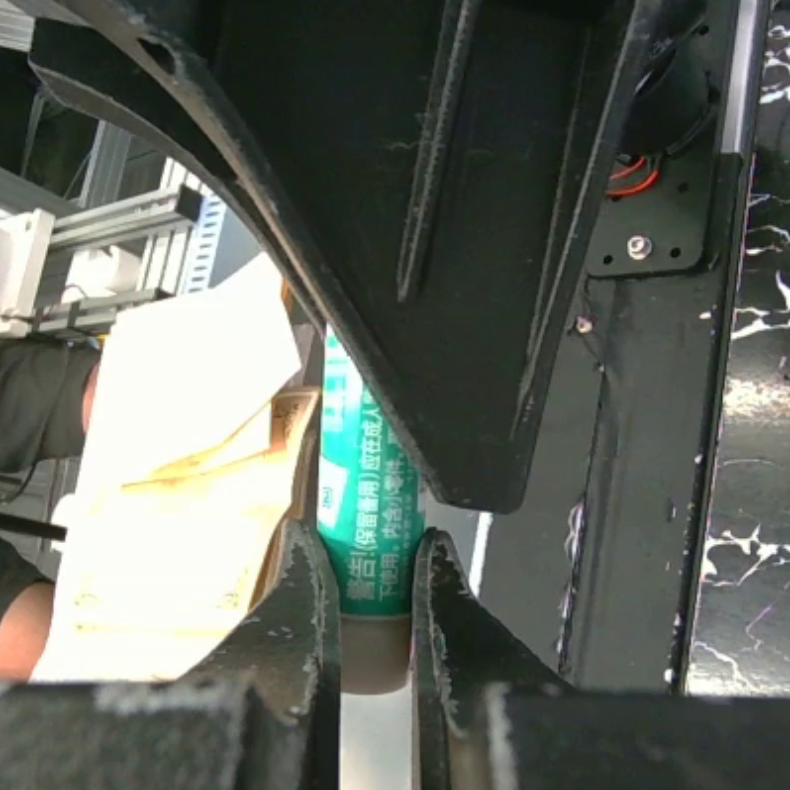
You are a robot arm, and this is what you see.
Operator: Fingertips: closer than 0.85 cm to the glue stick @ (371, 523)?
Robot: No.
